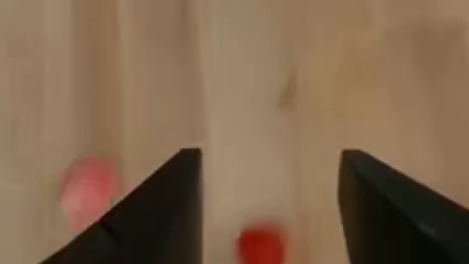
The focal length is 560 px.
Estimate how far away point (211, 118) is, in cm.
28.3
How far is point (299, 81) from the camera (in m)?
0.28
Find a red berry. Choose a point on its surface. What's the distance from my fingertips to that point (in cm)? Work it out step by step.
Where the fingertips would meet: pixel (287, 175), depth ≈ 10.9 cm
Red berry: pixel (262, 237), depth ≈ 26.1 cm
Forward = object depth - fingertip depth = 26.1 - 10.9 = 15.2 cm
Right of the fingertips ≈ 0.3 cm
Down from the fingertips ≈ 5.5 cm
Straight-line distance = √(forward² + right² + down²) = √(15.2² + 0.3² + 5.5²) = 16.2 cm
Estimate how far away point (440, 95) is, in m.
0.26
